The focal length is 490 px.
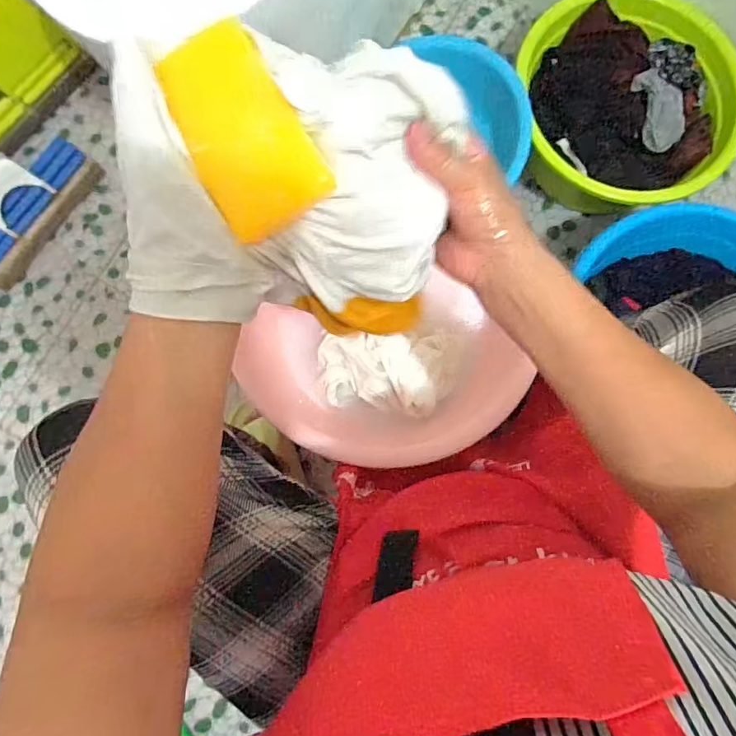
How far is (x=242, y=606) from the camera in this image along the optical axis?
38.3 centimetres

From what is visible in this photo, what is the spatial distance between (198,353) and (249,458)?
140 millimetres

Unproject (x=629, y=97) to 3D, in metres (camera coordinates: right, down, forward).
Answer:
(0.470, -0.484, 0.837)

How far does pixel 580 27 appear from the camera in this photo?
0.826 meters

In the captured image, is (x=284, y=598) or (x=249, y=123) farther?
(x=284, y=598)

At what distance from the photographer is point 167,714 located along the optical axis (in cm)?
27.1

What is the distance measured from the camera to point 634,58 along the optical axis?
818 millimetres

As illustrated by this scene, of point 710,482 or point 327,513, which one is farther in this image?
point 327,513

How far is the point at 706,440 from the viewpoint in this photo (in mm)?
291

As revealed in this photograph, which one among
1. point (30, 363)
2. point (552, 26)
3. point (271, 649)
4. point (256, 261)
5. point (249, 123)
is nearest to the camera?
point (249, 123)

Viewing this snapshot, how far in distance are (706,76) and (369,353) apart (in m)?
0.755

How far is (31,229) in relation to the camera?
2.917 ft

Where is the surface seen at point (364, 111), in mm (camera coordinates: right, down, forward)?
(-1, -141, 271)

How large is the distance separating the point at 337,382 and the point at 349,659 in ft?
1.440

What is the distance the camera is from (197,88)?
0.894 ft

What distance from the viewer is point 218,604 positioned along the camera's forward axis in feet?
1.229

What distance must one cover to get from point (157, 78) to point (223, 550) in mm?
309

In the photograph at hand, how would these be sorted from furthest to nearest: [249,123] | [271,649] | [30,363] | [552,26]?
[30,363] > [552,26] > [271,649] > [249,123]

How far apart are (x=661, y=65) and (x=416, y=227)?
81.0cm

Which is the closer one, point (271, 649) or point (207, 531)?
point (207, 531)

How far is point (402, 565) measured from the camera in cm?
40.3

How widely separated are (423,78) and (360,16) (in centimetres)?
61.5

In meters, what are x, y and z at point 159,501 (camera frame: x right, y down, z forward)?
(-0.122, 0.079, 0.298)
